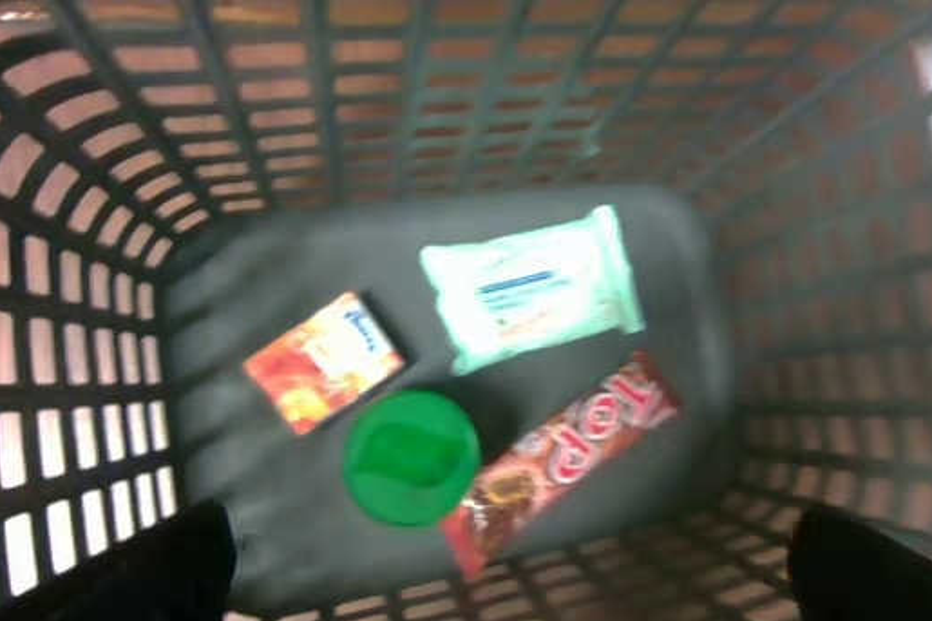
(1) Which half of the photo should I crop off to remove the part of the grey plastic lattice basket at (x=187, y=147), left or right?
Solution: Left.
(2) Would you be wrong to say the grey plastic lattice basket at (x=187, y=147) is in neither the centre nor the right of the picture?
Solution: No.
